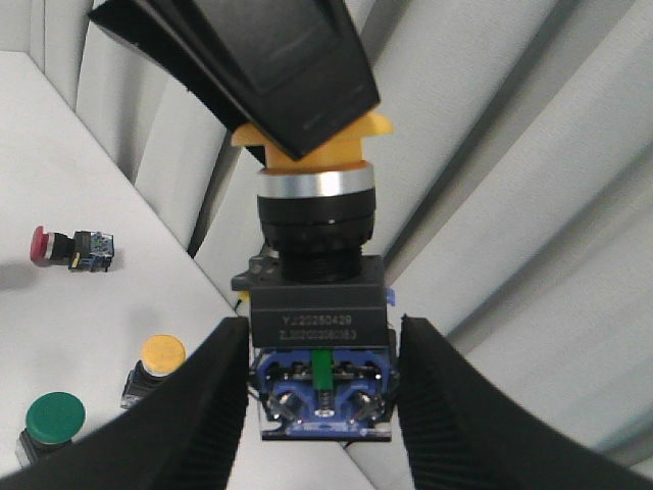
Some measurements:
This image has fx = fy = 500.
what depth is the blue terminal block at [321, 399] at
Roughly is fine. 0.12 metres
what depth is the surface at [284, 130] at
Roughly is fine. 0.10 metres
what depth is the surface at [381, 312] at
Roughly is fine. 0.11 metres
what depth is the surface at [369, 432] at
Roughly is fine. 0.12 metres
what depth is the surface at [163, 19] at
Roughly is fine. 0.09 metres
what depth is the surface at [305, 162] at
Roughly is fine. 0.11 metres
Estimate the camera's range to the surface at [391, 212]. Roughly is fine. 0.43 metres
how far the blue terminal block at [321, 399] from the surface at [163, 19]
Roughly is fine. 0.08 metres
